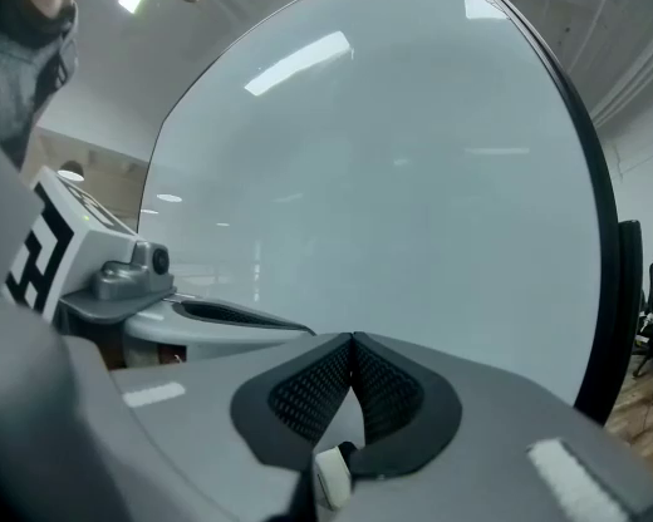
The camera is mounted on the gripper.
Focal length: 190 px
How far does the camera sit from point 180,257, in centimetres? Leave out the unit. 37.1
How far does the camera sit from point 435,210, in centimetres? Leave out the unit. 12.7
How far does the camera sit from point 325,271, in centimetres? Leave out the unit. 18.3
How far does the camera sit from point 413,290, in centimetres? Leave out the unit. 13.9
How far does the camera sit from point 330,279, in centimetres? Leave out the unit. 18.0
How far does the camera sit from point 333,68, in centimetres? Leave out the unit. 16.8
